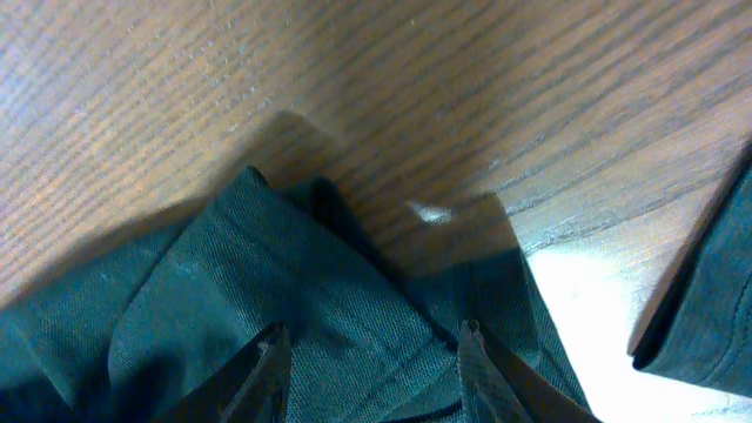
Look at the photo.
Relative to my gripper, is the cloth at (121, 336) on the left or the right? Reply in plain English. Left, no doubt.
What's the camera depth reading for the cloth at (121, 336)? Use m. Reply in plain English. Estimated at 0.144 meters.
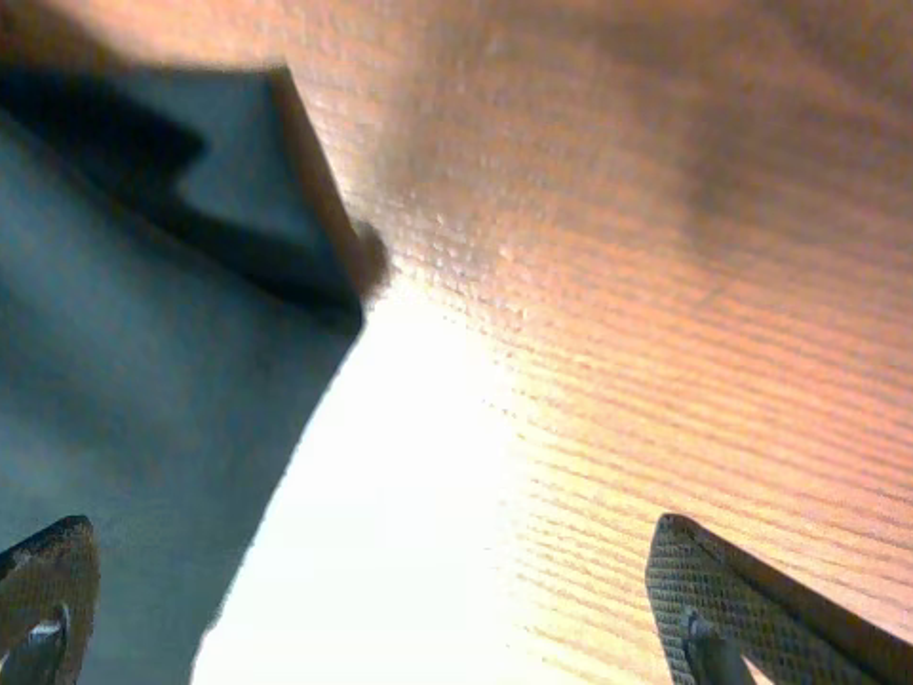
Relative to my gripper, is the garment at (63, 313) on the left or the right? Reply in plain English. Left, no doubt.
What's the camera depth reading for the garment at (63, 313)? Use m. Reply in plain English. Estimated at 0.161 meters.
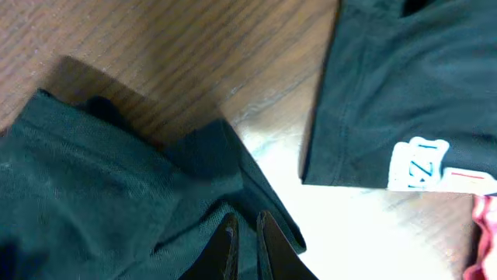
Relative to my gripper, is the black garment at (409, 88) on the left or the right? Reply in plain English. Right, no doubt.
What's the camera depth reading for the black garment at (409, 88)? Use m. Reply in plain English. Estimated at 0.127 meters.
